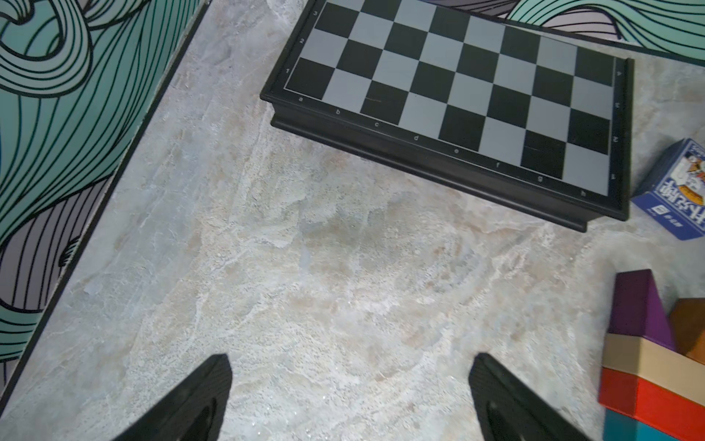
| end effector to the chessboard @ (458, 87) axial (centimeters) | 22.4 |
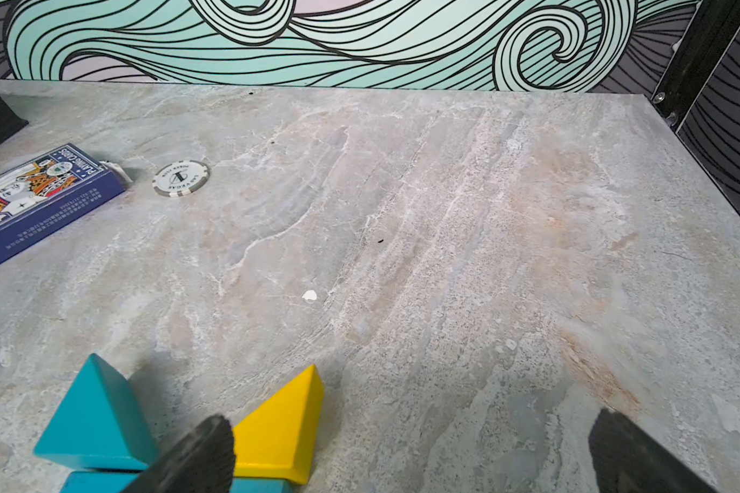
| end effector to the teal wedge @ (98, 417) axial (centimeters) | 4.3 |
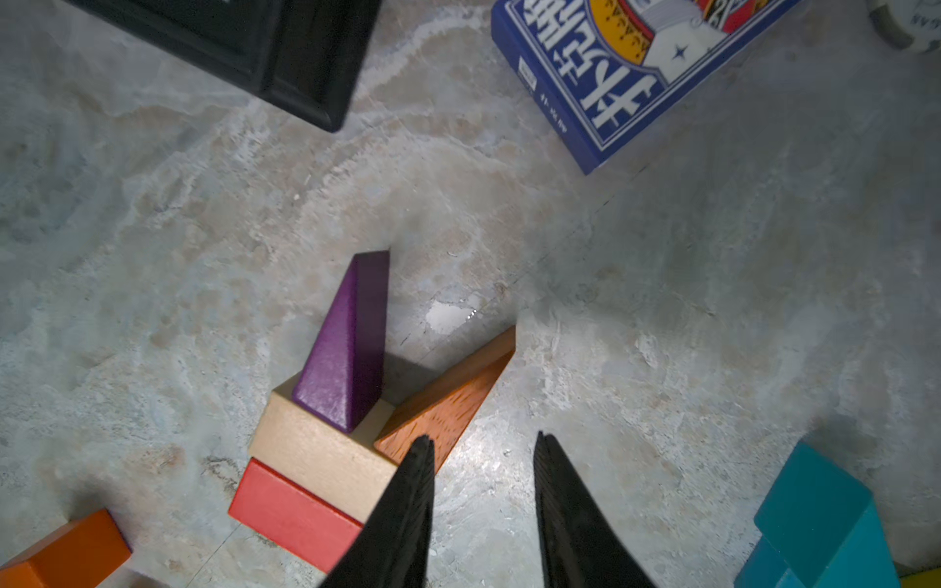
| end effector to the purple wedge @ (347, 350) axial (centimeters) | 3.8 |
